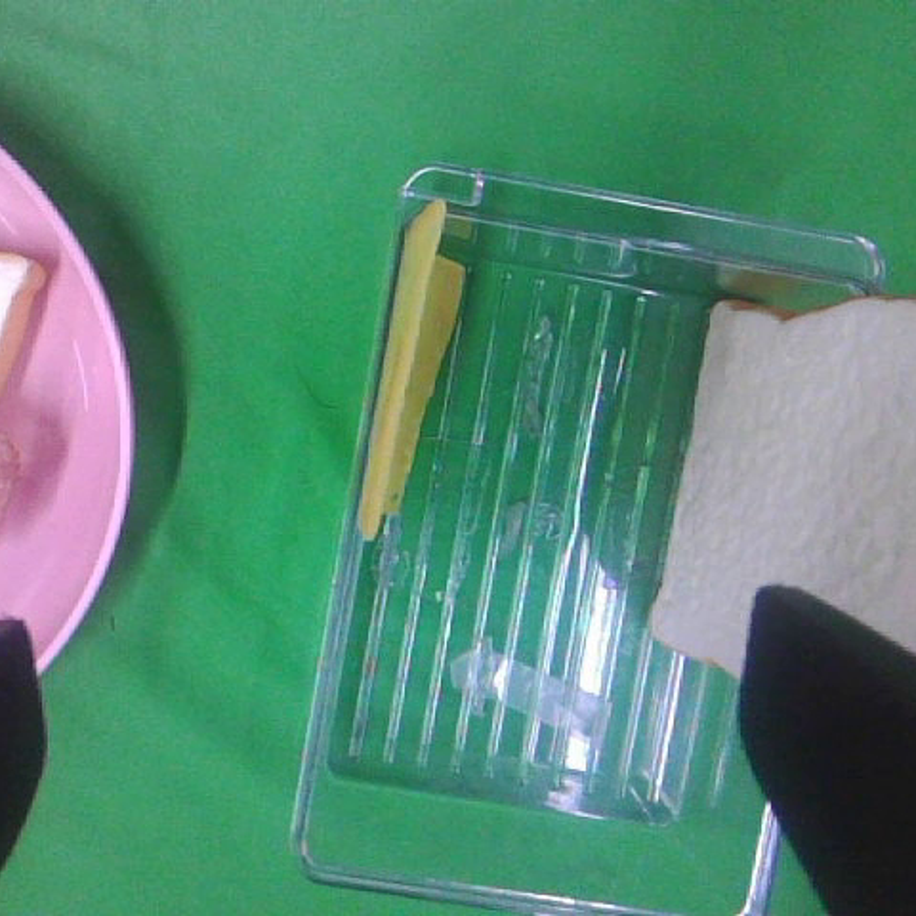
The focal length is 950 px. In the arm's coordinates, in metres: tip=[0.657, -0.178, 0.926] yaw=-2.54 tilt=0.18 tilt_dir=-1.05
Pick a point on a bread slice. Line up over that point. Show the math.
Bread slice: at (834, 478)
Where the gripper would land: (351, 412)
Error right in the picture ~ 0.112 m
Error up in the picture ~ -0.001 m
Picture right, in the arm's axes = (cos(yaw), sin(yaw)) = (cos(-2.54), sin(-2.54)) = (-0.824, -0.566)
Picture up, in the arm's axes = (-sin(yaw), cos(yaw)) = (0.566, -0.824)
Move = error right * picture right + error up * picture up = 0.112 * (-0.824, -0.566) + (-0.001) * (0.566, -0.824) = (-0.093, -0.063) m
Goal = tip + move = (0.657, -0.178) + (-0.093, -0.063) = (0.564, -0.241) m
Length of the move = sqrt((-0.093)**2 + (-0.063)**2) = 0.112 m
Lined up before the move (within 0.02 m)? 0.112 >= 0.02, so no
